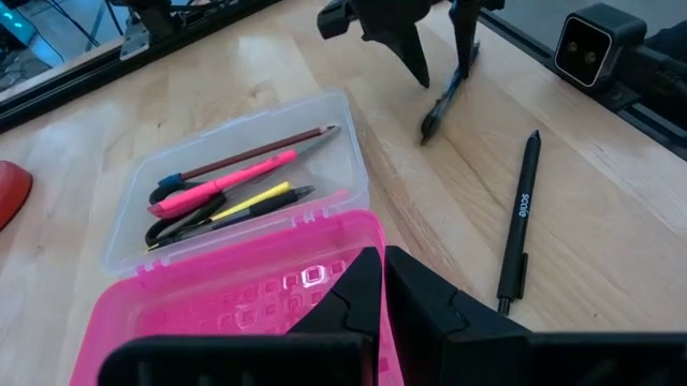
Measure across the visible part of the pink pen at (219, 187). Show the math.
Actual size: about 13.6 cm
Edge pixels: (153, 214), (296, 157)
Size in pixels = sqrt((296 - 153)^2 + (214 - 157)^2) = 154 px
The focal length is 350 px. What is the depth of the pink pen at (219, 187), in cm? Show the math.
Depth = focal length * actual size / size in pixels = 350 * 13.6 / 154 = 30.9 cm
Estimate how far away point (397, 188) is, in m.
0.28
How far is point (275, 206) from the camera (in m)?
0.29
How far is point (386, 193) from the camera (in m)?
0.28
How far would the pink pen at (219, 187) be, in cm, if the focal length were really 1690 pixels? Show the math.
Depth = focal length * actual size / size in pixels = 1690 * 13.6 / 154 = 149.2 cm
